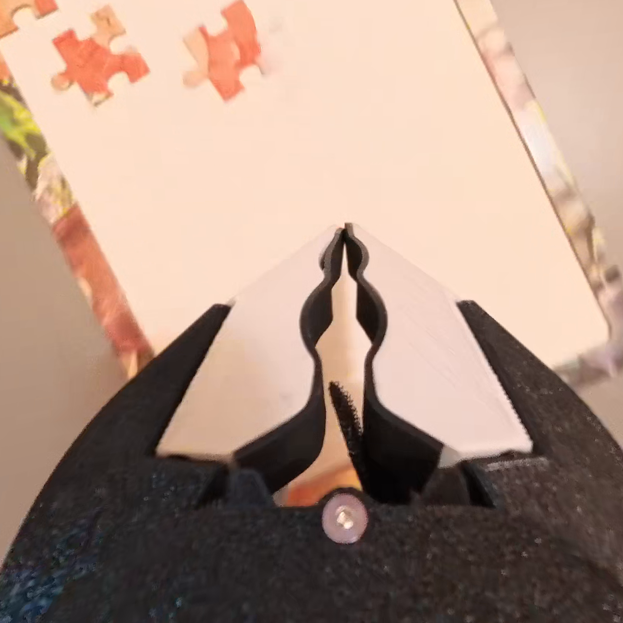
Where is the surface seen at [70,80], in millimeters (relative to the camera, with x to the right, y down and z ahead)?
(-105, -104, 174)

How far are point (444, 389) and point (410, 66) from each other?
14.7 centimetres

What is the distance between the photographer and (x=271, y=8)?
158mm

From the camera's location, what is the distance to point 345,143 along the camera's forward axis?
164mm

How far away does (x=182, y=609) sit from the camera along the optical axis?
5.0cm

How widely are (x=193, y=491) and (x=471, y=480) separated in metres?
0.04

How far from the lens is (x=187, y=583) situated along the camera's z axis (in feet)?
0.17

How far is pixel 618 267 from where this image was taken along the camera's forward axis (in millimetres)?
157

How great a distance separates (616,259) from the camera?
156 millimetres

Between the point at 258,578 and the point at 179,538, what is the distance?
1.2 centimetres

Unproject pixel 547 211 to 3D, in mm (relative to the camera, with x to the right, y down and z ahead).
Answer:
(104, -45, 157)

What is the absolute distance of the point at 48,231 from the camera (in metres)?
0.19

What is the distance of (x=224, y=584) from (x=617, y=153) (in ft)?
0.66

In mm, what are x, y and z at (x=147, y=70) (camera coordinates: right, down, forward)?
(-71, -107, 169)

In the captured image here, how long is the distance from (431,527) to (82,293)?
0.601 feet

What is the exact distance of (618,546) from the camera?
0.05 m

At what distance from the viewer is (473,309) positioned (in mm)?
90
